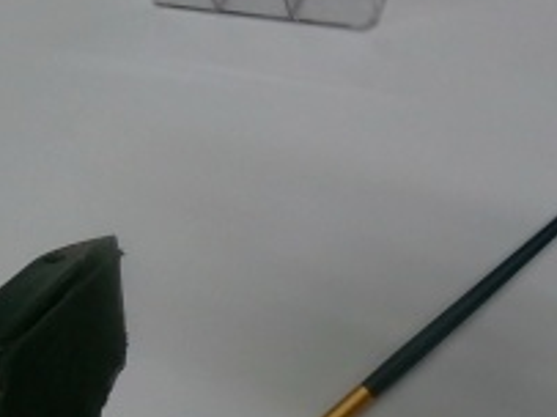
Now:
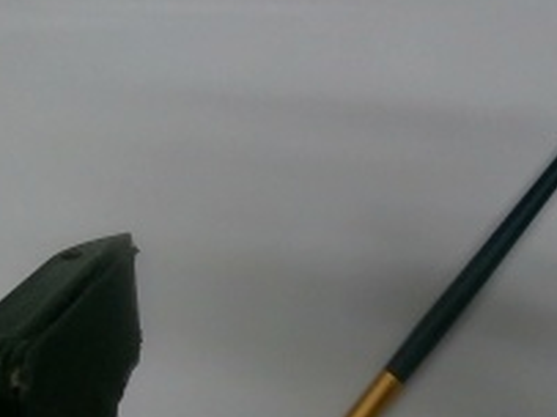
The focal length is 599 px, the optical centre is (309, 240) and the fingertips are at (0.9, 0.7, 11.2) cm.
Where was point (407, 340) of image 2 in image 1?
[383, 364]
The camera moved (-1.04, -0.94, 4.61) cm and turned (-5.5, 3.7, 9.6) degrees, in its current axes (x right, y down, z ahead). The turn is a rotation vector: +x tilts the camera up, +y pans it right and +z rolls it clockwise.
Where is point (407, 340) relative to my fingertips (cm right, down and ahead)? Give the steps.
In image 1: (383, 364)
Lens distortion: small
Without the rotation = (383, 364) rotated by (5.5, -3.7, -9.6) degrees = (358, 294)
Parallax in x = 358 − 407 = -49 px
Pixels from centre = 358 − 309 = 49 px
Depth = (focal length × move right − pixels from centre × move ahead) / parallax = (599 × (-1.04) − 49 × 4.61) / (-49) = (-622.96 − 225.89) / (-49) = -848.85 / (-49) = 17.3 cm
Right of the camera = (x − centre x) × depth / focal length = (407 − 309) × 17.3 / 599 = 2.8 cm
Down from the camera = (y − centre y) × depth / focal length = (340 − 240) × 17.3 / 599 = 2.9 cm
From the fingertips = (right, down, depth) − fingertips = (2.8, 2.9, 17.3) − (0.9, 0.7, 11.2) = (1.9, 2.2, 6.1) cm
Between the fingers? no
